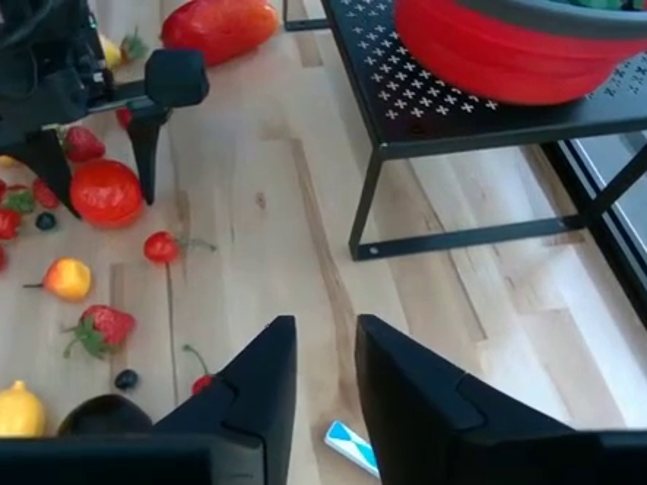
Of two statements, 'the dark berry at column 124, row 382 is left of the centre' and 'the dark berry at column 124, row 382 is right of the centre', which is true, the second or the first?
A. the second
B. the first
B

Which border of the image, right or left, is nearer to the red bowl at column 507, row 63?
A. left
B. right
B

